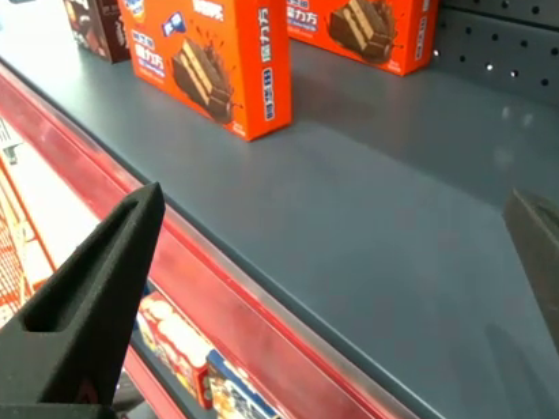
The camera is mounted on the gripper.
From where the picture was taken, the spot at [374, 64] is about 16.1in away.
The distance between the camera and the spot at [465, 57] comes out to 15.1in.
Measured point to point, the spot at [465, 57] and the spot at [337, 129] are 6.0in apart.
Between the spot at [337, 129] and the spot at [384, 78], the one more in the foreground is the spot at [337, 129].
